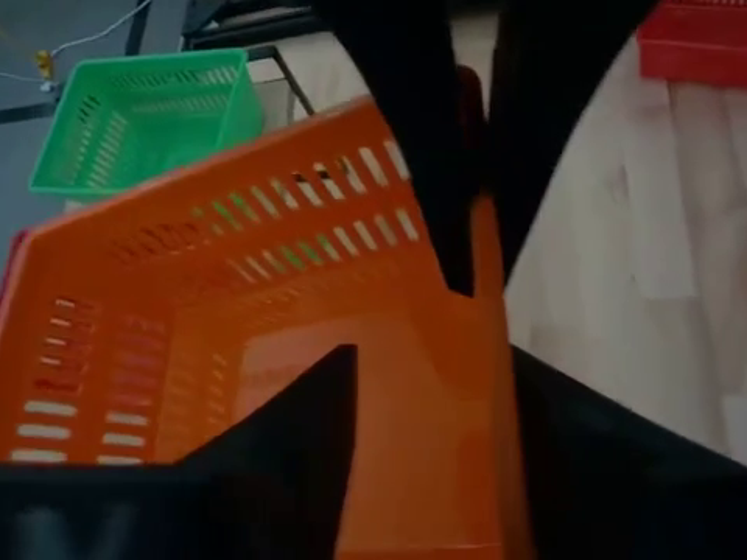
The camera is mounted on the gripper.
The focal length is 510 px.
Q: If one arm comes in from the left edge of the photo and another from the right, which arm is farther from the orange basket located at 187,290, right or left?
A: right
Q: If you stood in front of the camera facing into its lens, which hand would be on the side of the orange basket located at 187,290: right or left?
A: right
